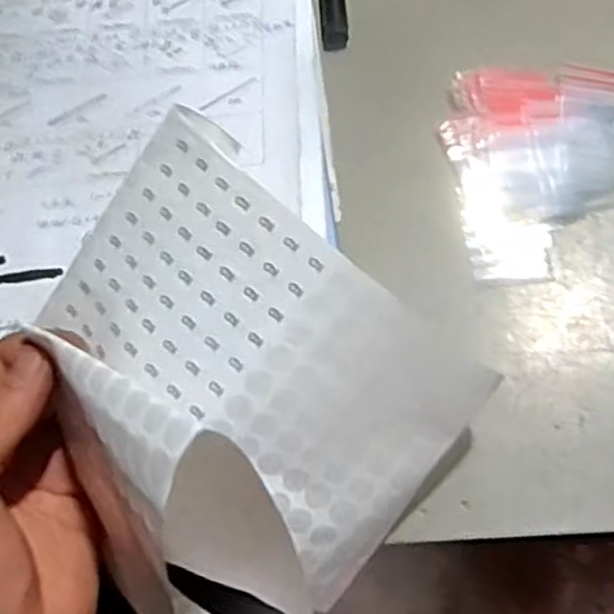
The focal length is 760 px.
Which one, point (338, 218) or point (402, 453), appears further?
point (338, 218)

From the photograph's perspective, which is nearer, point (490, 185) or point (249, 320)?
point (249, 320)

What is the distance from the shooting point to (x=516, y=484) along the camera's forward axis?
0.343 metres

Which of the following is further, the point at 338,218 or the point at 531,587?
the point at 531,587

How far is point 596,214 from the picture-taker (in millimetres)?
369

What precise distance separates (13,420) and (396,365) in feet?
0.461

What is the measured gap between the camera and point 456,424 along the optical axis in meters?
0.304

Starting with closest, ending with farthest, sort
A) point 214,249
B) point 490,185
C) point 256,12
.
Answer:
point 214,249, point 490,185, point 256,12

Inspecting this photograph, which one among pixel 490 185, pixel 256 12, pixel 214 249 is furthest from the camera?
pixel 256 12

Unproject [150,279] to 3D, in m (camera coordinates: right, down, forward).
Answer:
(-0.059, -0.012, 0.303)

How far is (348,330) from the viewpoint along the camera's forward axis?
28.6 cm

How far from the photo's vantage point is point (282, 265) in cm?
28.5

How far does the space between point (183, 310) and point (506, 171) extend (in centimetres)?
18.0

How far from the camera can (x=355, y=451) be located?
30.6 cm

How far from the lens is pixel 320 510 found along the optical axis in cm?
31.2

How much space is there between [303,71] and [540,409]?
0.221 metres

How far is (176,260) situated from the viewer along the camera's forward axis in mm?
298

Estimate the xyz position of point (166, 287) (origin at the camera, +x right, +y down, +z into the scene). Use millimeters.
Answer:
(-53, -9, 301)

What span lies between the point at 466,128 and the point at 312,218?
9.4cm

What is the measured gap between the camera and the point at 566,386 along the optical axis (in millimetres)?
347

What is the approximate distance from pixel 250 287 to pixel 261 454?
0.213 ft

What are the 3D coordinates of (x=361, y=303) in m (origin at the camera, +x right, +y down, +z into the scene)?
(0.021, -0.002, 0.283)

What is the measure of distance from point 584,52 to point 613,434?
0.714 ft
